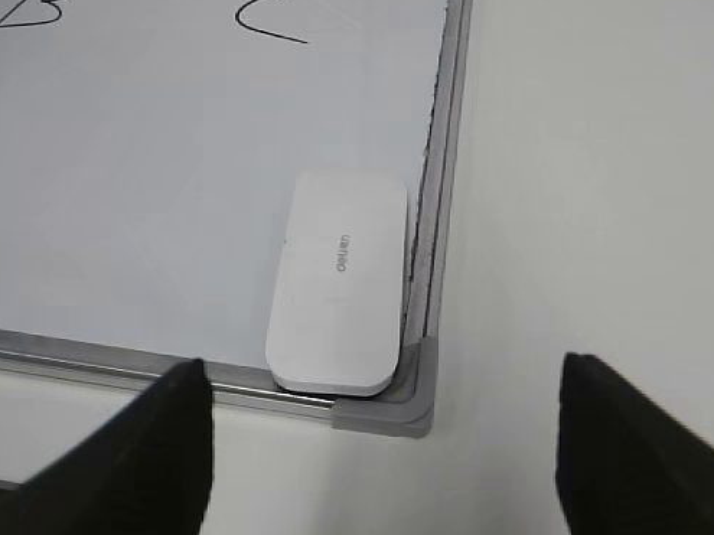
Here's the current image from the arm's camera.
Seen from the camera, the spot at [62, 390] lies at a depth of 35.2 cm.
Of the spot at [110, 13] and the spot at [587, 379], the one farther from the camera is the spot at [110, 13].
The z-distance from the camera to the spot at [659, 427] is 9.2 cm.
Between the spot at [638, 299] and the spot at [245, 31], the one closer to the camera is the spot at [638, 299].
Measured from the camera, the spot at [129, 356] is 35.4 cm away.
The spot at [659, 427] and the spot at [587, 379] are 1.5 cm apart.
A straight line from the spot at [62, 390] to the spot at [110, 13] would be 28.5 cm long.
